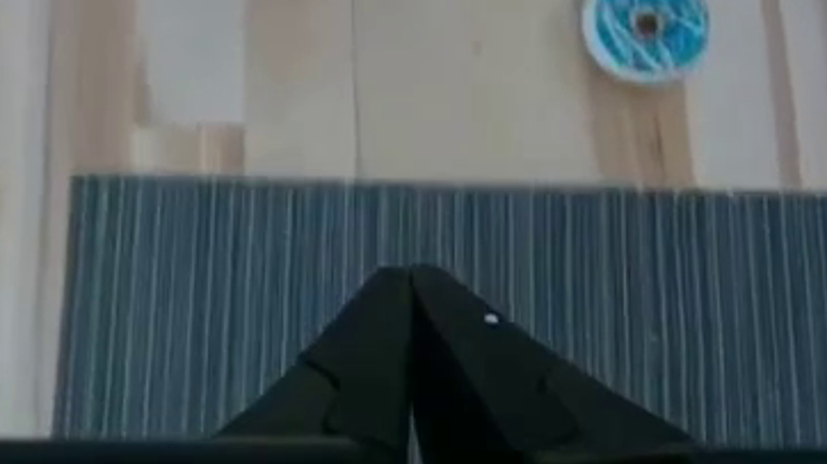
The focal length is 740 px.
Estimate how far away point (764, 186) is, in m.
0.290
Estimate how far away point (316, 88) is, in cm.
29.5
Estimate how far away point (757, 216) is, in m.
0.288
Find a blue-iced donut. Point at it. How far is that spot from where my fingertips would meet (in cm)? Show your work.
Where the fingertips would meet: at (414, 305), depth: about 11.0 cm
Blue-iced donut: at (647, 19), depth: about 28.6 cm
Forward = object depth - fingertip depth = 28.6 - 11.0 = 17.6 cm
Right of the fingertips: about 10.7 cm
Down from the fingertips: about -7.9 cm
Total distance = sqrt(forward^2 + right^2 + down^2) = sqrt(17.6^2 + 10.7^2 + (-7.9)^2) = 22.1 cm
